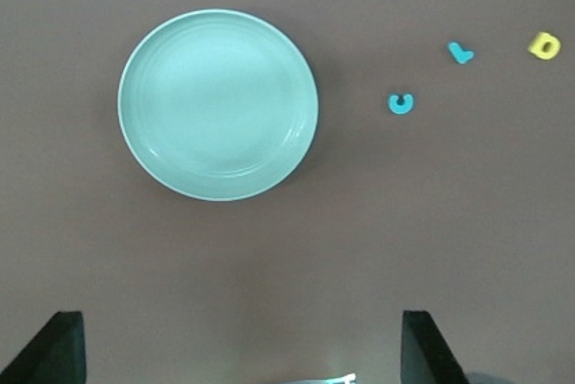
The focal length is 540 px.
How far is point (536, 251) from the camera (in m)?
0.625
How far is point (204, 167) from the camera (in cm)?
57.0
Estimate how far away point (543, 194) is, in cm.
60.3
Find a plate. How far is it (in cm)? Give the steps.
Pixel: (216, 96)
Opposite edges: (118, 105), (317, 105)
Size in the image = 317 - 118 = 199 px
True size ~ 19.8 cm
Distance from the camera = focal length * true size / size in the image = 540 * 19.8 / 199 = 53.7 cm
